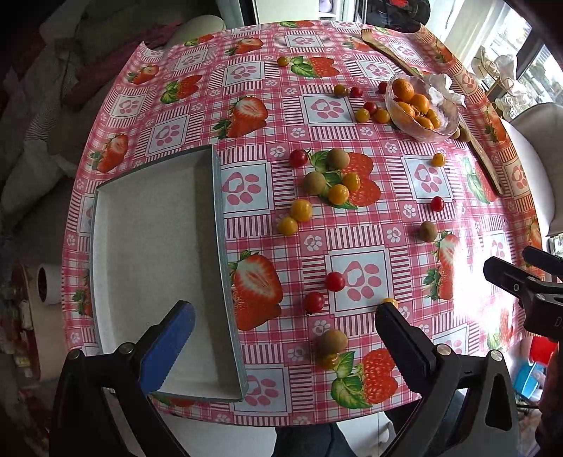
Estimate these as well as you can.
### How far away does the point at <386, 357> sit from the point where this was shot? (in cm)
It's 20.7 centimeters away.

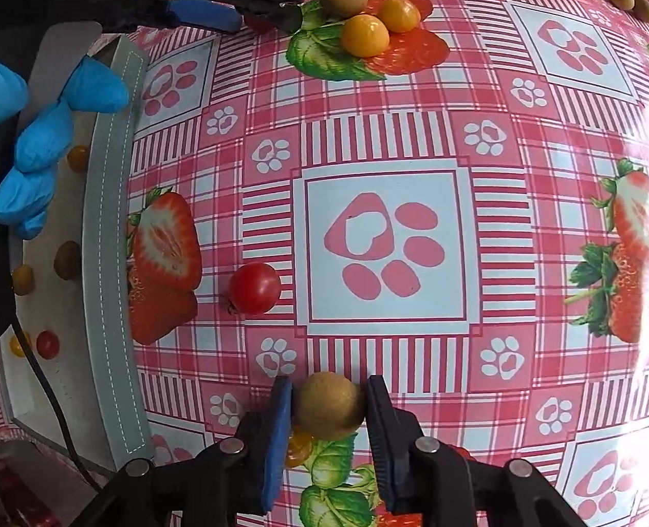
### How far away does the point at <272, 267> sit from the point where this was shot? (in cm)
It's 12.9 centimeters away.

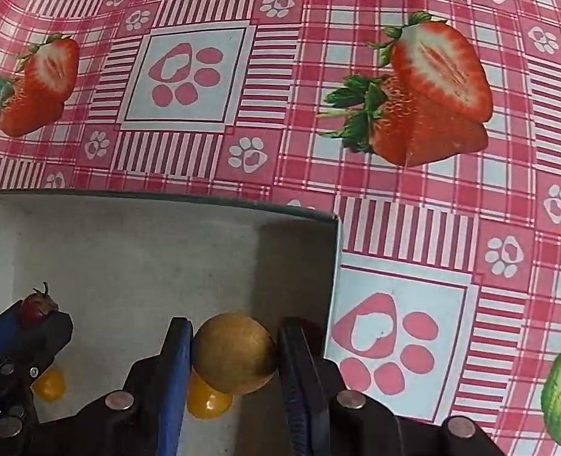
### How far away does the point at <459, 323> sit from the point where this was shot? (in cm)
It's 14.6 centimeters away.

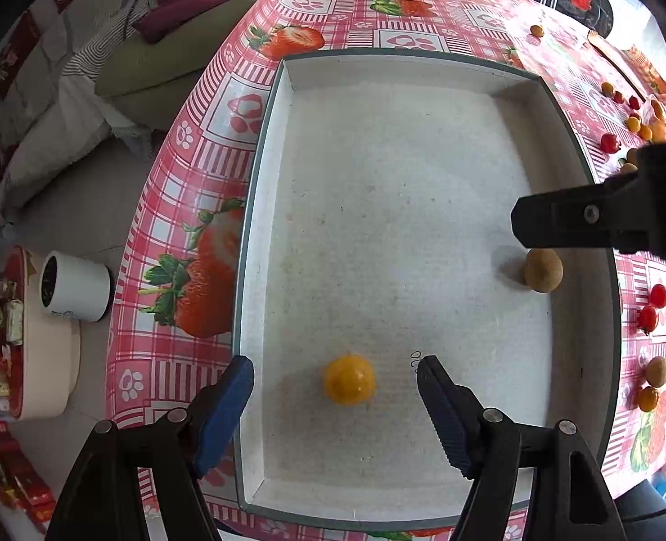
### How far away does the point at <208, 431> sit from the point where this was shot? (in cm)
It's 6.7 centimeters away.

